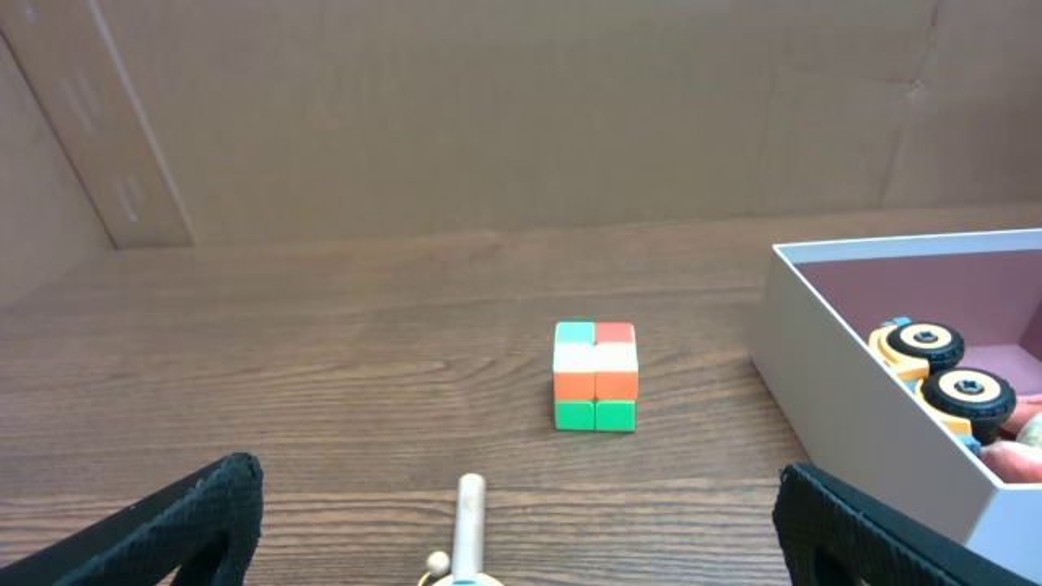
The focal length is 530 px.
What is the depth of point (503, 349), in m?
0.412
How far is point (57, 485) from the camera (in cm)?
32.2
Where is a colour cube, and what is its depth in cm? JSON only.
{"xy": [595, 347], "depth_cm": 32.0}
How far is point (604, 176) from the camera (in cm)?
57.4
